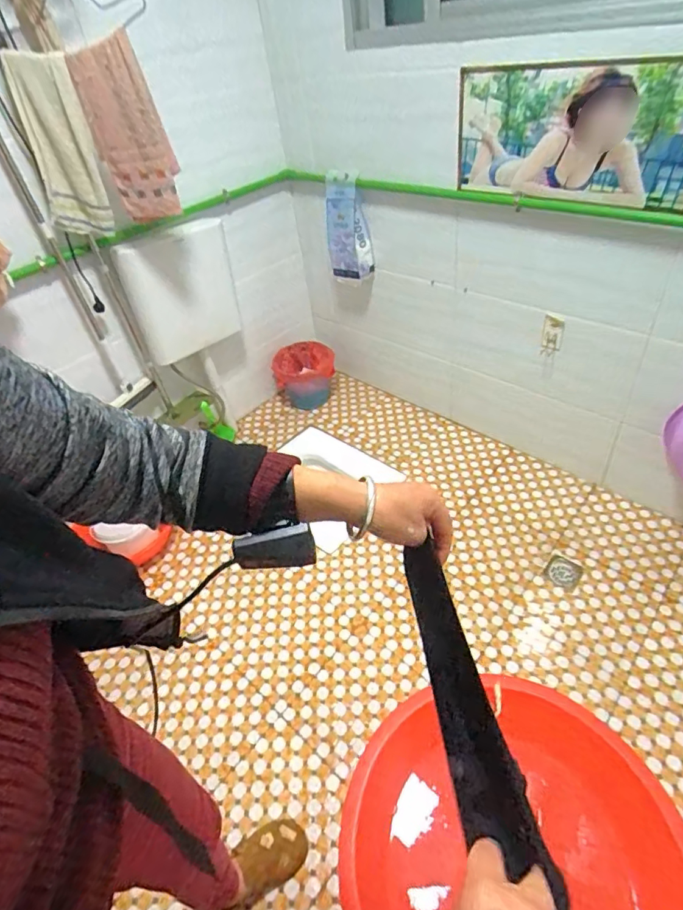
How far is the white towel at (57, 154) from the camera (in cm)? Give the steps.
Opposite edges: (30, 51), (92, 236)
Real size ≈ 49.6 cm
Size in the image = √((92 - 30)² + (236 - 51)²) = 195 px
Focal length ≈ 490 px
Distance from the camera = focal length × real size / size in the image = 490 × 49.6 / 195 = 124.6 cm
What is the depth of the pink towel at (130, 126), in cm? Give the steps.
Opposite edges: (94, 43), (163, 219)
Real size ≈ 47.4 cm
Size in the image = √((163 - 94)² + (219 - 43)²) = 189 px
Distance from the camera = focal length × real size / size in the image = 490 × 47.4 / 189 = 122.9 cm
